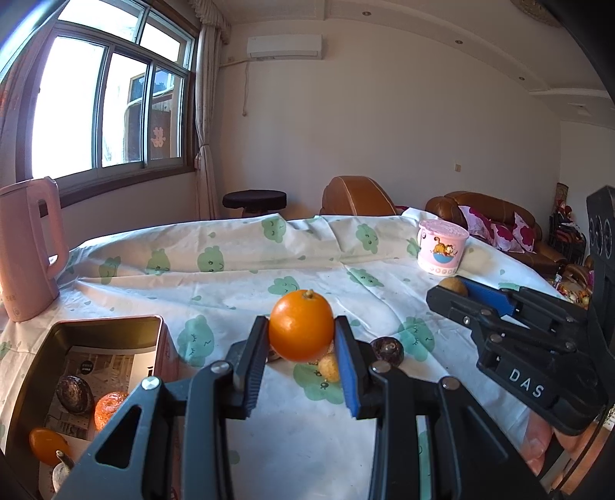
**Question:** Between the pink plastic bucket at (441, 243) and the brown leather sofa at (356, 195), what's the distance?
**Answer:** Best guess: 103.4 centimeters.

